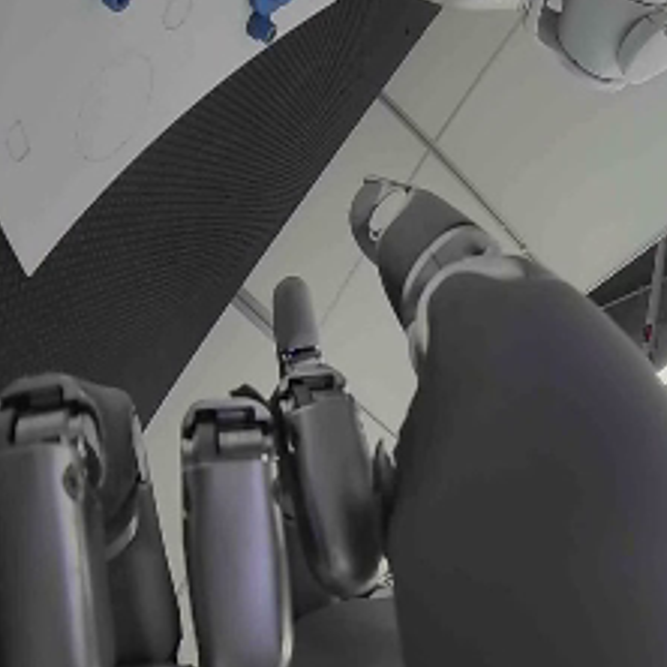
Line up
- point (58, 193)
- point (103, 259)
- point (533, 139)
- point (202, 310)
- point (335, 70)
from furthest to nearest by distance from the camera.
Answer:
point (533, 139), point (202, 310), point (335, 70), point (103, 259), point (58, 193)

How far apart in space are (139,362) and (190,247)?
13.9 centimetres

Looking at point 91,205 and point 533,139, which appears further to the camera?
point 533,139

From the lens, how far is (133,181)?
283 millimetres

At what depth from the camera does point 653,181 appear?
3.266 feet

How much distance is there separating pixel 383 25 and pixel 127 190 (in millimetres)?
505

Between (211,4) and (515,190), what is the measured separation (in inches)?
52.08

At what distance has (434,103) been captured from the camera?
1.282m

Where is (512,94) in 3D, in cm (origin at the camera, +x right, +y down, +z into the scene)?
(55.0, -62.7, 114.2)

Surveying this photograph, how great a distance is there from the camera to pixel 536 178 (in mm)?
1242

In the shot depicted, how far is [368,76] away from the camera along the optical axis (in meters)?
0.739

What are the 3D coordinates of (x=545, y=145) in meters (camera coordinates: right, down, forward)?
(0.676, -0.509, 1.166)

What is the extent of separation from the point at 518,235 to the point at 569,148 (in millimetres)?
348

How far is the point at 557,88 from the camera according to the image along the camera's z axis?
1.045 m

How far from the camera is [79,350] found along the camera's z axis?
0.333 meters

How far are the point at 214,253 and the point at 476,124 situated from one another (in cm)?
106.6

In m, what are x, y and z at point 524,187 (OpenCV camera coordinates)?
(0.655, -0.421, 1.291)

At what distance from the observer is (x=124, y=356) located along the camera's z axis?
44.4cm

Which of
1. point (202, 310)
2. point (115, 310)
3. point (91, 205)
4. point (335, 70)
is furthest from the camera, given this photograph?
point (202, 310)

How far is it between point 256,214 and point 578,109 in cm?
103.0

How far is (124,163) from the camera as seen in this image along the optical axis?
249mm

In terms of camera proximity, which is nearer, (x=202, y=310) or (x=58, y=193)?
(x=58, y=193)

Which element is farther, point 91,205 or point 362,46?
point 362,46
